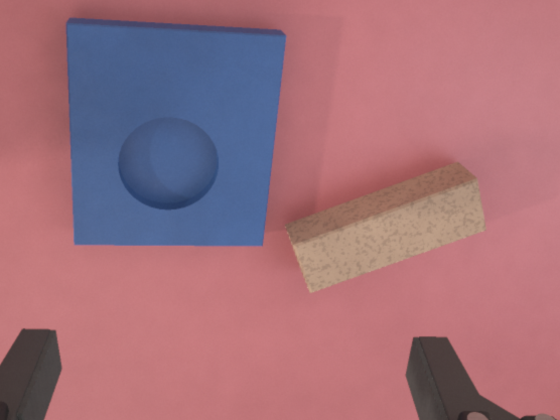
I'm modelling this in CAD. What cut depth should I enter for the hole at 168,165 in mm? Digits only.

5

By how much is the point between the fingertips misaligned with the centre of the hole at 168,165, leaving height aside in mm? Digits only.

32

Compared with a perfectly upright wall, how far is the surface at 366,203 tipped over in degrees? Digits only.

0

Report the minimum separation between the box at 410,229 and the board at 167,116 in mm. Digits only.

10

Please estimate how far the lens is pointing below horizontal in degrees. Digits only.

61

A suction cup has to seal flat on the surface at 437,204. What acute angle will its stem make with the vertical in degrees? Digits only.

0

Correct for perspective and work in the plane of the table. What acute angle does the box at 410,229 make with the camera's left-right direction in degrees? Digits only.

17

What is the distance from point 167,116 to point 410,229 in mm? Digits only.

99

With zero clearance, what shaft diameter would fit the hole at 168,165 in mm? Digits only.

35

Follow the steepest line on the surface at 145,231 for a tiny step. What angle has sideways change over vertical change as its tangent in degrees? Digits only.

90

